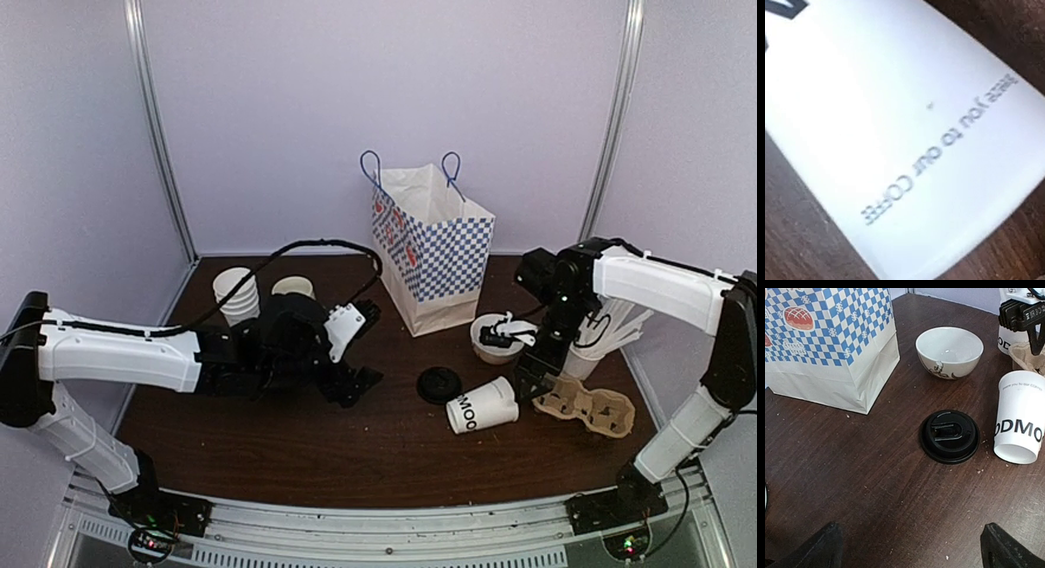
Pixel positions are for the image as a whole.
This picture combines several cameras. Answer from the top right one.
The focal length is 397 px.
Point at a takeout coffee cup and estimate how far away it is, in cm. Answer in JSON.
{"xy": [882, 106], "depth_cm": 9.8}
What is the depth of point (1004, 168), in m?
0.092
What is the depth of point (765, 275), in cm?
22.8
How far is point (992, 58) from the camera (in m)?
0.108
